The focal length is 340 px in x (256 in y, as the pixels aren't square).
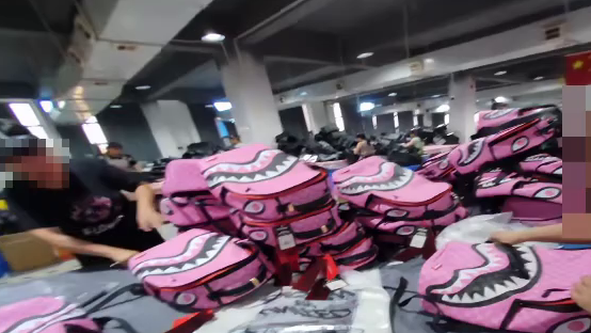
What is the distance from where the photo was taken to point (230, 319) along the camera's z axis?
2.822 feet

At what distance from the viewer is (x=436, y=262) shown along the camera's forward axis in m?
0.77

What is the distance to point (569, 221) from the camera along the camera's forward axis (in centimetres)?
77.3

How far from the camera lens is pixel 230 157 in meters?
1.35

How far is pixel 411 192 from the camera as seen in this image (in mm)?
1216

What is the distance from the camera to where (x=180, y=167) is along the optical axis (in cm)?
145.9

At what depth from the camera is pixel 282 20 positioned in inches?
242.19

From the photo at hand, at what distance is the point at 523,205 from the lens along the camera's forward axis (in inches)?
55.26

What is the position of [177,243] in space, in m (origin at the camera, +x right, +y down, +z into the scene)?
(-0.426, 0.382, 1.311)

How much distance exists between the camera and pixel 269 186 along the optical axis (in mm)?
1142
